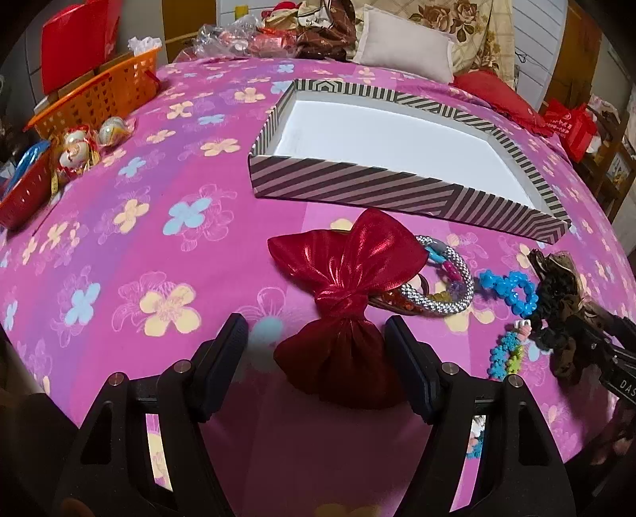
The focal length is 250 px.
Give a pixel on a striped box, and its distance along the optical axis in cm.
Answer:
(358, 187), 16.2 cm

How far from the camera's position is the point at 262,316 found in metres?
0.127

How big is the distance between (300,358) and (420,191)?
0.134 m

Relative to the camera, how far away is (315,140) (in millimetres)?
229

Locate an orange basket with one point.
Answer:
(99, 96)

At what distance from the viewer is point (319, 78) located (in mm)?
400

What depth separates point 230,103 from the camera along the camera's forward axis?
0.971 ft

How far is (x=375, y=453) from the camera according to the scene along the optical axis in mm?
88

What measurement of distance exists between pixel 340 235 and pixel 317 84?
27.3cm

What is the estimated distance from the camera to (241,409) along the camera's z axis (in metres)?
0.099

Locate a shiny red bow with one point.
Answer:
[350,286]

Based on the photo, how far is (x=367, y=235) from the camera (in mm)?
125

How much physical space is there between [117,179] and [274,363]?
0.253 m

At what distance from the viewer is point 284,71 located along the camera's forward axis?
42.5cm

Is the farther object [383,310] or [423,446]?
[383,310]

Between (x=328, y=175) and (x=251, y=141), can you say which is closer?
(x=328, y=175)

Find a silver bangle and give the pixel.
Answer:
(453, 286)

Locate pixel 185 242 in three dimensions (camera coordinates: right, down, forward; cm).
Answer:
(-8.9, -1.2, 15.1)

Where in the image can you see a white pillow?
(406,44)

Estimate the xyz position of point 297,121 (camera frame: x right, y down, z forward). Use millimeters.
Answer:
(-20, -163, 254)

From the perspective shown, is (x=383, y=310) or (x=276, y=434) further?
(x=383, y=310)

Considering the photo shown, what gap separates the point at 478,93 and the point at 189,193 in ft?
2.972

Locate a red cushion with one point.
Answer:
[497, 96]
